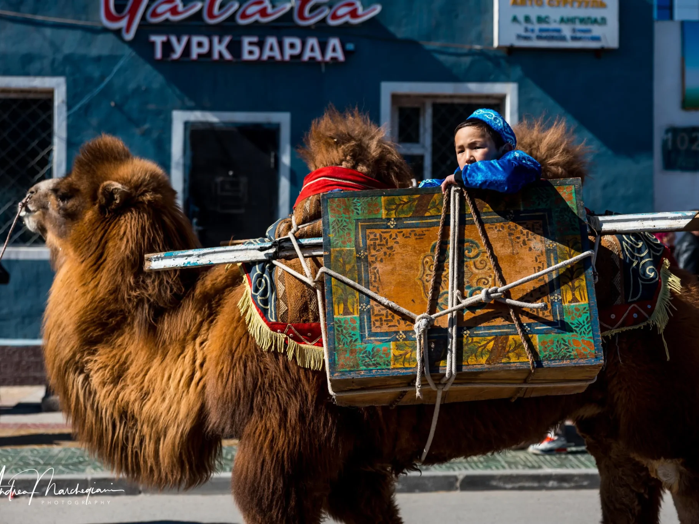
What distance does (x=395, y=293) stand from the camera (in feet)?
8.43

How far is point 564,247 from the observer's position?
102 inches

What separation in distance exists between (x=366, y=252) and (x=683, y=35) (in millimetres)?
8311

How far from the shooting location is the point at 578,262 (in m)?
2.61

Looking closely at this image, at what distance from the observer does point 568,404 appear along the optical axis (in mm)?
3022

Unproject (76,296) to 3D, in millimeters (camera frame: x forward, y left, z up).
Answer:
(3054, 1135, -145)

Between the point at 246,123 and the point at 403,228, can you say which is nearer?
the point at 403,228

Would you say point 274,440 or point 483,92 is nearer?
point 274,440

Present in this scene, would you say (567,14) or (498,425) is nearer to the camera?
(498,425)

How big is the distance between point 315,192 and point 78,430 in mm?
1370

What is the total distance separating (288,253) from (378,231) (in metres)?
0.39

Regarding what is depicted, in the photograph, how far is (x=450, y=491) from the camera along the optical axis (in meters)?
5.81

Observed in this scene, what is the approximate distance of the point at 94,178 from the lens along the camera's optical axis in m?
3.21

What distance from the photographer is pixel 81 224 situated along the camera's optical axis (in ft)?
10.3

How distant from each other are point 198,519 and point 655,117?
7.43 metres

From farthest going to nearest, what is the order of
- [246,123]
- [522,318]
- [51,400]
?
1. [246,123]
2. [51,400]
3. [522,318]

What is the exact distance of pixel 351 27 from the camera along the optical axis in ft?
29.7

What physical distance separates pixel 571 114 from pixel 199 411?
7536 mm

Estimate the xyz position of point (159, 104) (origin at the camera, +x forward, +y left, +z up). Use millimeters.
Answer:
(8917, 2306, 1903)

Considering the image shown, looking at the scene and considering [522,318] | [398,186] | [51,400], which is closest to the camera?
[522,318]

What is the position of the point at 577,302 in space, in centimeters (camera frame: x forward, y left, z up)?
(257, -79, -14)

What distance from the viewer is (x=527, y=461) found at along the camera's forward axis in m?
6.33

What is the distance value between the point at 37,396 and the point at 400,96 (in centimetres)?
564
